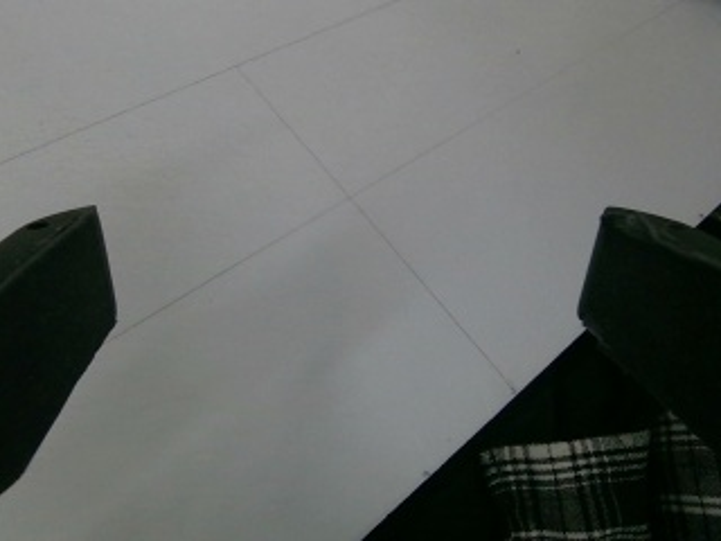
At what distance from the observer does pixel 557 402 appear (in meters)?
0.21

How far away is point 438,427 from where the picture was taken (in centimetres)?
18.7

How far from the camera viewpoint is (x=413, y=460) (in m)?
0.18

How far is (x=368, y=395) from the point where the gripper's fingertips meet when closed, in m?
0.09

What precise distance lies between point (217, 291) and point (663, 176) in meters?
0.24

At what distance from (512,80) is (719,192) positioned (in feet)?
0.41

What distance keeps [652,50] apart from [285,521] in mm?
341

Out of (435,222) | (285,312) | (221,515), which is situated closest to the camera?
(221,515)

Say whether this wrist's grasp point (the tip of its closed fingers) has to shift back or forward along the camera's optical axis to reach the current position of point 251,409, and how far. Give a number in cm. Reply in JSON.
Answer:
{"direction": "forward", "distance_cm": 6.5}

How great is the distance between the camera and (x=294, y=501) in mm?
163

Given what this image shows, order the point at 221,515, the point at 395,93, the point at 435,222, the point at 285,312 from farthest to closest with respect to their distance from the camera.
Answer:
the point at 395,93
the point at 435,222
the point at 285,312
the point at 221,515

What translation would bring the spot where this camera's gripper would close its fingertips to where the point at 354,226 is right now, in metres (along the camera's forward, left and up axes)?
(0.108, -0.002, 0.015)

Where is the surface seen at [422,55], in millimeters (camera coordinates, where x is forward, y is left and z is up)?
(274, -33, 119)

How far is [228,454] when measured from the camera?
164 mm

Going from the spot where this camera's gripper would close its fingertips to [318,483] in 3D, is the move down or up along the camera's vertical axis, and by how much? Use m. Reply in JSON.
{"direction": "down", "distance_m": 0.078}

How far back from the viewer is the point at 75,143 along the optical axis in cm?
20.1

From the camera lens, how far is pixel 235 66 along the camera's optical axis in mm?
241

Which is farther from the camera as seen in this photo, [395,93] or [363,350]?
[395,93]

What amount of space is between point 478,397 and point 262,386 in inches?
3.31

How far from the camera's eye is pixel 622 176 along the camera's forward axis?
266 mm

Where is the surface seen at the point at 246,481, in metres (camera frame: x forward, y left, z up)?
(0.162, 0.039, -0.071)

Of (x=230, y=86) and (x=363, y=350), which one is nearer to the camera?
(x=363, y=350)

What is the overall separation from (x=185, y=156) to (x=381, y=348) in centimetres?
11.9

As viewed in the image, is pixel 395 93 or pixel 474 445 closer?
pixel 474 445

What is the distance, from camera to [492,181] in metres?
0.24

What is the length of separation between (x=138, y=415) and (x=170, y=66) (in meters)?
0.17

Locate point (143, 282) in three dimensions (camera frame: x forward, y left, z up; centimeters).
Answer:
(18.3, 8.4, -0.5)
